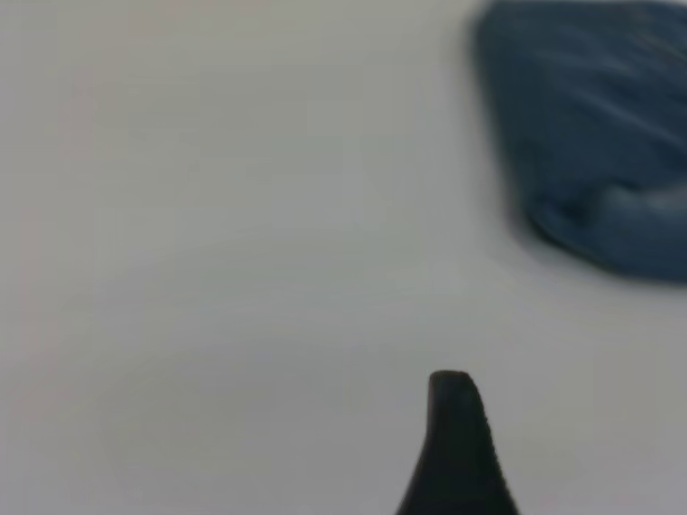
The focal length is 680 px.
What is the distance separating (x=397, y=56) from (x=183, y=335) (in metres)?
0.31

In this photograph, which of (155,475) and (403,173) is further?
(403,173)

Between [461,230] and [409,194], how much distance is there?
0.159ft

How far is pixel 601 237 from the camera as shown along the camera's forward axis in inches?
19.05

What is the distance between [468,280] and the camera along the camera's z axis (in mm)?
482

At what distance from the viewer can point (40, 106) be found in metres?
0.54

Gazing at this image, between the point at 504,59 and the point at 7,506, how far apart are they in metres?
0.47

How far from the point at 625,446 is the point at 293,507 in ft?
0.69

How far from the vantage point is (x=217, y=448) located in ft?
1.35

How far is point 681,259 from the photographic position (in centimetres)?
48.4

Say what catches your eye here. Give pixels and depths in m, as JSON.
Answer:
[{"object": "pants", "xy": [600, 127], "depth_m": 0.523}]

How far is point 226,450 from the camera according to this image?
16.19 inches

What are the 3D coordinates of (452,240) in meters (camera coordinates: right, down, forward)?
(0.080, -0.012, 0.498)

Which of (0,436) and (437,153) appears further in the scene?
(437,153)

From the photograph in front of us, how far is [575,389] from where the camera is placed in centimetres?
44.6

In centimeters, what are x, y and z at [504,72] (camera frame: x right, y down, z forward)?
(12.9, -14.9, 55.3)

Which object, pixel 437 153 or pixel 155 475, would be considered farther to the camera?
pixel 437 153

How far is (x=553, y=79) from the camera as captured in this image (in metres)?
0.54
